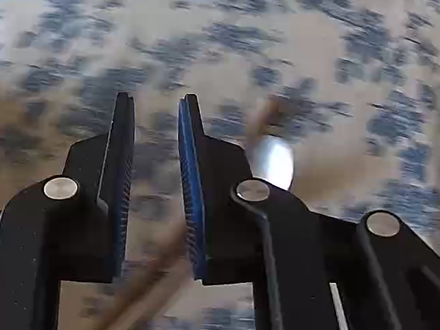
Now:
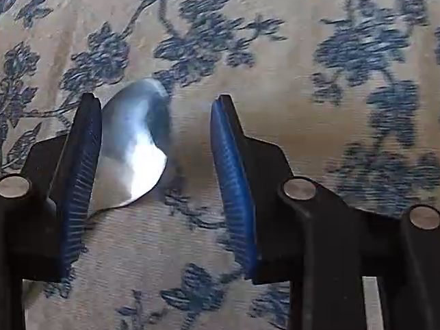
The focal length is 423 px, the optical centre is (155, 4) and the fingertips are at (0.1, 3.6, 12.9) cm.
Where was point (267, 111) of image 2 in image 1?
[338, 160]
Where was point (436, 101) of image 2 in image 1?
[439, 156]
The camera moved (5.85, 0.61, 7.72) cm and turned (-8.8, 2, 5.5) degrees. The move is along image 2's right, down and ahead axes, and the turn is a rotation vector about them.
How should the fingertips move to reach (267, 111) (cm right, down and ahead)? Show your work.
Same point in image 1: (338, 160)
Lens distortion: too large to triangulate
Estimated depth ≈ 13.2 cm
Right of the camera ≈ 3.7 cm
Down from the camera ≈ 3.5 cm
Offset = (right, down, depth) - fingertips = (3.7, 3.5, 13.2) - (0.1, 3.6, 12.9) = (3.6, -0.1, 0.3) cm
Between the fingers? maybe
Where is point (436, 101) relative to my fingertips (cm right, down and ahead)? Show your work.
Same point in image 1: (439, 156)
Lens distortion: too large to triangulate
Estimated depth ≈ 11.6 cm
Right of the camera ≈ 9.4 cm
Down from the camera ≈ 3.3 cm
Offset = (right, down, depth) - fingertips = (9.4, 3.3, 11.6) - (0.1, 3.6, 12.9) = (9.3, -0.3, -1.3) cm
Between the fingers? no
